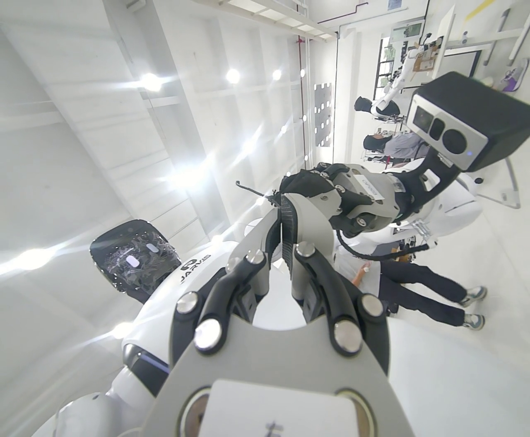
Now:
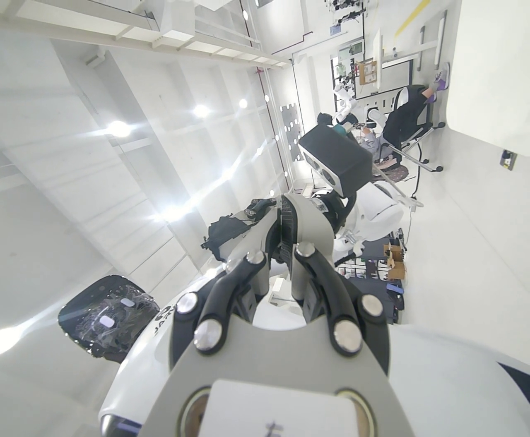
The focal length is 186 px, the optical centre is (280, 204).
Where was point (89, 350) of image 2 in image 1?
[114, 283]
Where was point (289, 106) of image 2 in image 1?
[324, 86]
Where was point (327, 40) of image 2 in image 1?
[383, 15]
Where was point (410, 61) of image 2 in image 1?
[478, 52]
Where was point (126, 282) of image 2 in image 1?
[152, 228]
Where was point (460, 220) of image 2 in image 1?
[485, 238]
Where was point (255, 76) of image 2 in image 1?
[295, 46]
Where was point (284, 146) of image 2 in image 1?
[310, 129]
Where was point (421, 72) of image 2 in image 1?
[488, 67]
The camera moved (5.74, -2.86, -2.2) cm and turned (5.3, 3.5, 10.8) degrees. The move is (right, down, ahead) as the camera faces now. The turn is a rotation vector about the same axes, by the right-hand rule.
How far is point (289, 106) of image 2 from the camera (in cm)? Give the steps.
In image 1: (324, 86)
Lens distortion: small
Corrected for the turn = (324, 86) rotated by (-5.3, -3.5, -10.8) degrees = (290, 105)
Parallax in x = 290 − 289 = 1 px, too small to triangulate
Estimated depth ≈ 622.5 cm
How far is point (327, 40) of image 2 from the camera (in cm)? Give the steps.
In image 1: (383, 15)
Lens distortion: small
Corrected for the turn = (383, 15) rotated by (-5.3, -3.5, -10.8) degrees = (330, 38)
Parallax in x = 330 − 327 = 3 px, too small to triangulate
Estimated depth ≈ 506.3 cm
